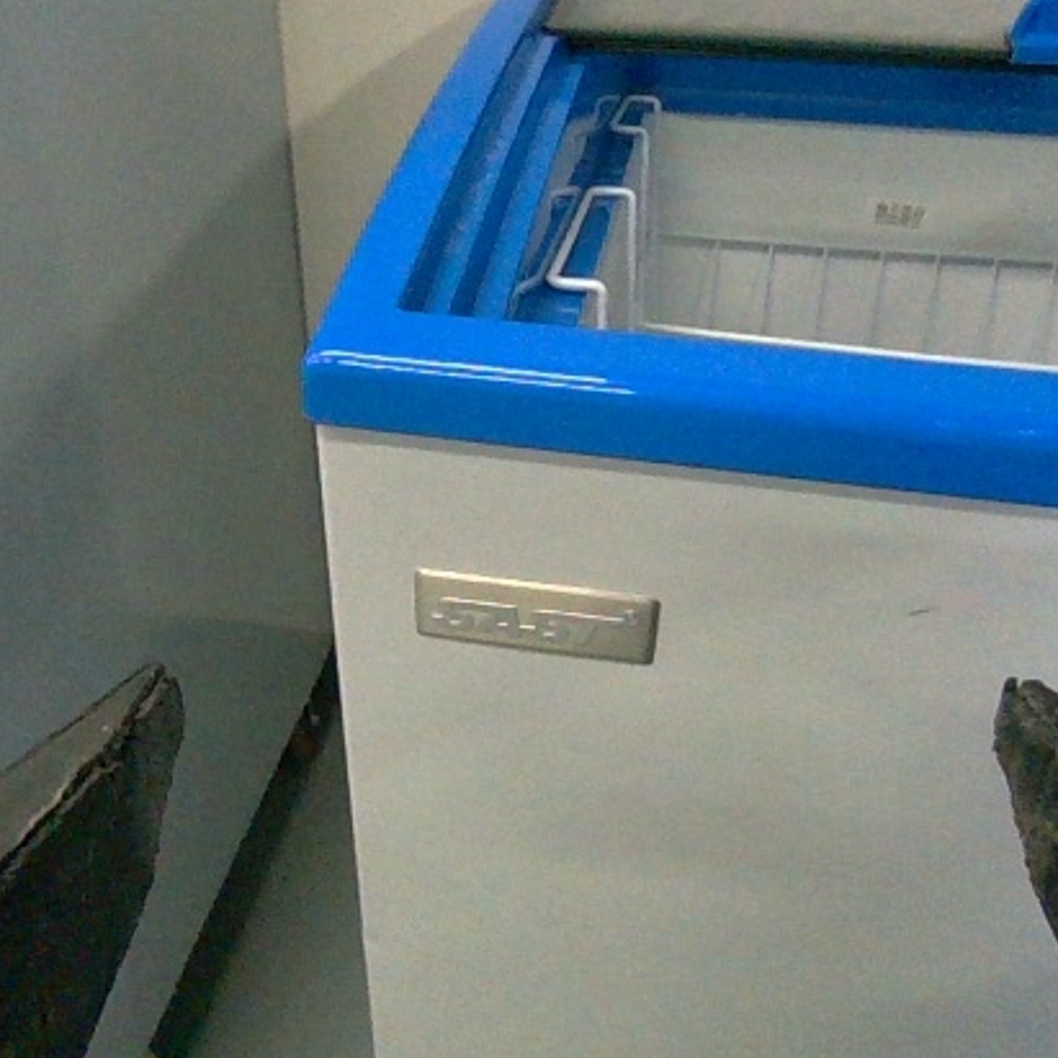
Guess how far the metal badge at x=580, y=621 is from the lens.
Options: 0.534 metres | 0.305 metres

0.305 metres

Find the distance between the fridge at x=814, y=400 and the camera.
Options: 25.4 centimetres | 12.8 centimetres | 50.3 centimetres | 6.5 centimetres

25.4 centimetres

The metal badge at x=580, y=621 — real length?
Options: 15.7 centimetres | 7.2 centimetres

7.2 centimetres

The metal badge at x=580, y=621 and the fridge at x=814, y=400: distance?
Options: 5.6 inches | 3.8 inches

3.8 inches

